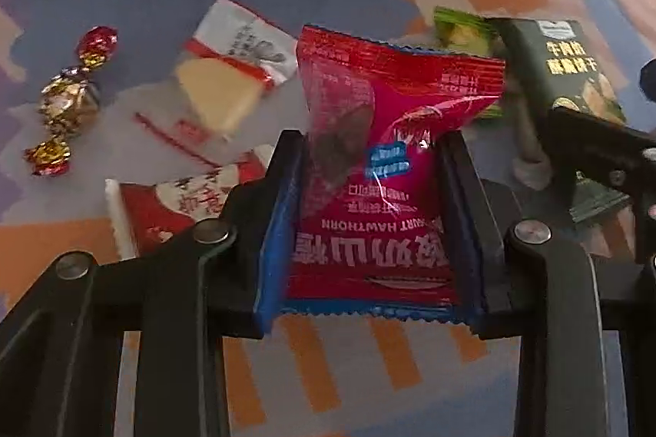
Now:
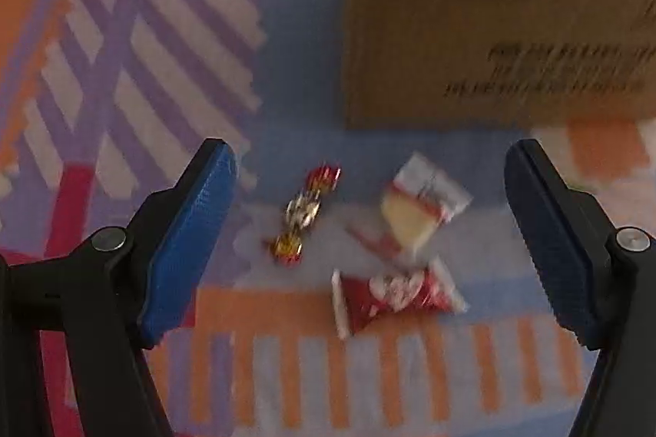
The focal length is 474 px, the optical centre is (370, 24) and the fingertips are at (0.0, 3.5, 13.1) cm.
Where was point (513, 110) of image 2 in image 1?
out of view
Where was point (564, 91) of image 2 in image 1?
out of view
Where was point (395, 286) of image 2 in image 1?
[195, 191]
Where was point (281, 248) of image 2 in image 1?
[44, 155]
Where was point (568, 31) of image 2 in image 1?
out of view
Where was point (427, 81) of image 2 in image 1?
out of view
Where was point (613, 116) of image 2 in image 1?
out of view
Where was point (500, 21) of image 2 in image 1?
out of view
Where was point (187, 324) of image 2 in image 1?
out of view
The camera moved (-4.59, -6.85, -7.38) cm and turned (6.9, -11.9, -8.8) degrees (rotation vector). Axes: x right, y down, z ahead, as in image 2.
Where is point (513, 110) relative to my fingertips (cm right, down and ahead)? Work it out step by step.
Same point in image 1: out of view, so can't triangulate
Estimated depth ≈ 26.8 cm
Right of the camera ≈ 8.5 cm
Down from the camera ≈ 5.1 cm
From the fingertips = (right, down, depth) − fingertips = (8.5, 5.1, 26.8) − (0.0, 3.5, 13.1) = (8.5, 1.6, 13.7) cm
Between the fingers? no
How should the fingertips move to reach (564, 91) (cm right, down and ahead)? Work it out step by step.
Same point in image 1: out of view, so can't triangulate
Estimated depth ≈ 25.4 cm
Right of the camera ≈ 11.1 cm
Down from the camera ≈ 3.9 cm
From the fingertips = (right, down, depth) − fingertips = (11.1, 3.9, 25.4) − (0.0, 3.5, 13.1) = (11.1, 0.4, 12.3) cm
Between the fingers? no
